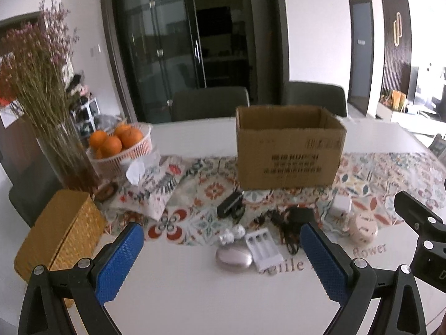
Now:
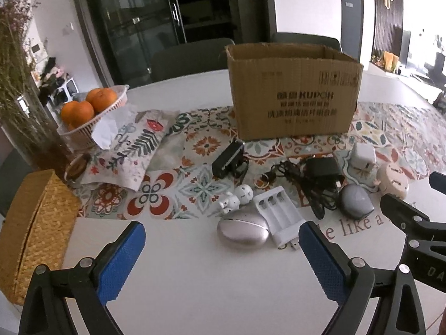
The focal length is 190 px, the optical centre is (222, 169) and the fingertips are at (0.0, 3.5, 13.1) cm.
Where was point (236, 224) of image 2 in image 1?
[229, 252]
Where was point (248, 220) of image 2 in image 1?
[238, 250]
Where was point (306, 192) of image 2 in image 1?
[286, 233]
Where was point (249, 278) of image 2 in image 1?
[235, 291]
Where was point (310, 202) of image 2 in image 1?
[287, 241]
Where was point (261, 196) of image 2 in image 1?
[251, 234]
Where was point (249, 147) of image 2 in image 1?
[247, 195]
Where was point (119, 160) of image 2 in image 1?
[145, 196]
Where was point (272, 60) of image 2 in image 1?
[268, 131]
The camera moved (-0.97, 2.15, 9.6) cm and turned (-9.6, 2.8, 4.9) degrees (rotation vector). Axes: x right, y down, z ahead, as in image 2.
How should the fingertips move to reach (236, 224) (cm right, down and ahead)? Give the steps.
Same point in image 1: (229, 252)
Lens distortion: too large to triangulate
Depth by eye ≈ 21.3 cm
Right of the camera ≈ 1.7 cm
Down from the camera ≈ 6.3 cm
Offset = (right, down, depth) − fingertips = (1.7, 6.3, 21.3) − (0.0, 3.5, 13.1) = (1.7, 2.8, 8.2) cm
Between the fingers? no
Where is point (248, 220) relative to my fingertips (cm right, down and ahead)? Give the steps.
Same point in image 1: (238, 250)
Lens distortion: too large to triangulate
Depth by eye ≈ 21.4 cm
Right of the camera ≈ 3.0 cm
Down from the camera ≈ 6.0 cm
Offset = (right, down, depth) − fingertips = (3.0, 6.0, 21.4) − (0.0, 3.5, 13.1) = (3.0, 2.5, 8.3) cm
Between the fingers? no
